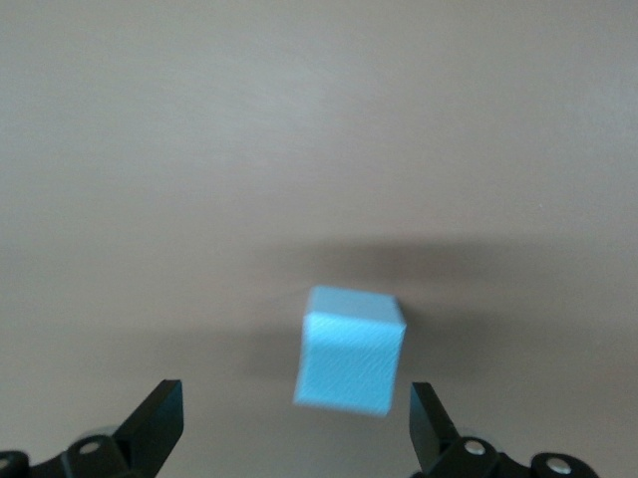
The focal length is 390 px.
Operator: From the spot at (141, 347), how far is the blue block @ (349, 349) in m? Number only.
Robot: 0.189
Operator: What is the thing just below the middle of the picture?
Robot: It is a light blue block with a finely textured front face.
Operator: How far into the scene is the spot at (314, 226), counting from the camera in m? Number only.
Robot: 0.295
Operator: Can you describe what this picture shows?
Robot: A light blue block sits on a plain greyish surface, with two black gripper fingers reaching in from the bottom corners and soft shadows around the block.
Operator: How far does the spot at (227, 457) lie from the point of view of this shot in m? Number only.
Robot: 0.333
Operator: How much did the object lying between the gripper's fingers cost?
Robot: The photo can't tell us what it cost.
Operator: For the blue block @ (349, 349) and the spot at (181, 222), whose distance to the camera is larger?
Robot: spot at (181, 222)
